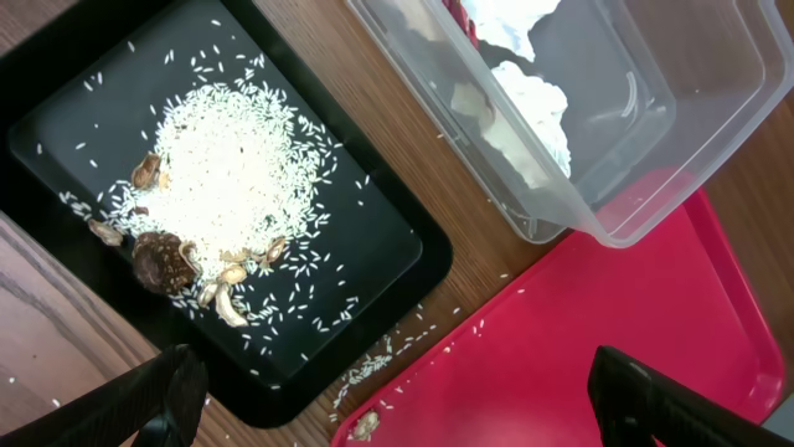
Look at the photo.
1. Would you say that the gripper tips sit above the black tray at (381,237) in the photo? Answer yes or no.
No.
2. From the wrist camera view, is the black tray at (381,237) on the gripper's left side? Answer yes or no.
Yes.
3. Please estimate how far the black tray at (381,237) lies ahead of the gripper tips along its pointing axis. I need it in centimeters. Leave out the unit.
20.8
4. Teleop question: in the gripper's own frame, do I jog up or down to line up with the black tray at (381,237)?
down
